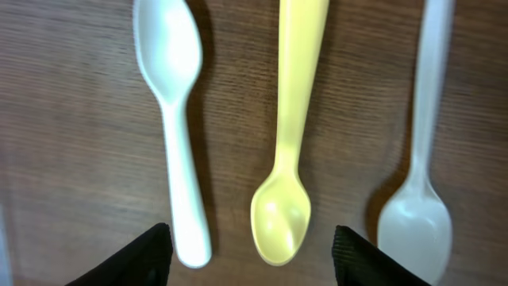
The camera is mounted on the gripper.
how far left or right do the fingers have to go to be in line with the white spoon seen at x=167, y=34
left 1.6 inches
In the camera on the hand, the white spoon seen at x=167, y=34 is how much up or down from the gripper center line?
up 2.6 inches
From the wrist camera, does the yellow spoon seen at x=281, y=202 show up left or right of the gripper?
right
